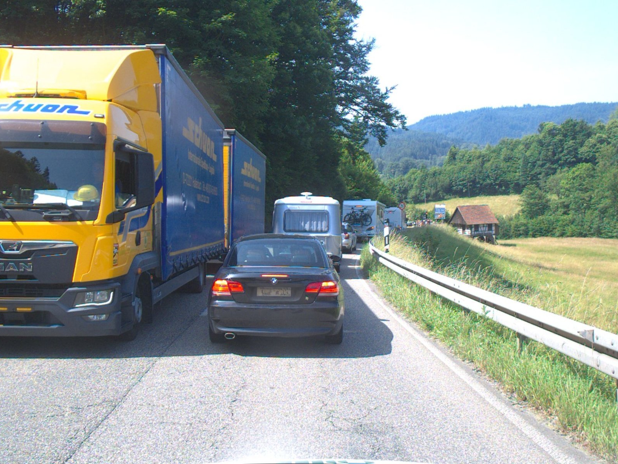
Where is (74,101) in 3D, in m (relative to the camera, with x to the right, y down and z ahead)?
(-3.70, -1.96, 9.75)

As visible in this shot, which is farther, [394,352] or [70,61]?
[70,61]

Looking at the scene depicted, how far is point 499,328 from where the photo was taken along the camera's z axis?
781cm

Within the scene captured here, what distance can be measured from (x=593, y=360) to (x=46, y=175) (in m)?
7.36

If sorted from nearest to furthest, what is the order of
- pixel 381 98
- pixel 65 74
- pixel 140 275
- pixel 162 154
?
pixel 140 275
pixel 65 74
pixel 162 154
pixel 381 98

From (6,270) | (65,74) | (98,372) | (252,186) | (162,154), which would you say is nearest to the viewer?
(98,372)

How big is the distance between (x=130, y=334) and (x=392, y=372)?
149 inches

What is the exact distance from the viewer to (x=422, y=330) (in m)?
9.35

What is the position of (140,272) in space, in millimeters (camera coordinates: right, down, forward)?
(-2234, 506, 8212)

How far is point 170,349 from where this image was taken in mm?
7574

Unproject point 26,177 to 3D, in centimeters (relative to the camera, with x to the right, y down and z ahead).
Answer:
(-397, -73, 863)

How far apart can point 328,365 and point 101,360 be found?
8.43 feet

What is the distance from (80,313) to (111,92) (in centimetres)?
298

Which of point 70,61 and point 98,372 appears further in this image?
point 70,61

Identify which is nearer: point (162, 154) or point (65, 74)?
point (65, 74)

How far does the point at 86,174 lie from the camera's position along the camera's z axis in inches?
373

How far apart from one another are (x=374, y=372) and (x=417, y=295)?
165 inches

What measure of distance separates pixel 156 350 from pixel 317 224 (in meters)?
10.1

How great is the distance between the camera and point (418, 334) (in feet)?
28.8

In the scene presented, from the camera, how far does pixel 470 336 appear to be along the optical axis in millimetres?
7709

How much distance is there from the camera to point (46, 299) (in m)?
7.42

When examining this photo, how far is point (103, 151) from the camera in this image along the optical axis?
764 centimetres

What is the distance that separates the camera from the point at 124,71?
892 centimetres
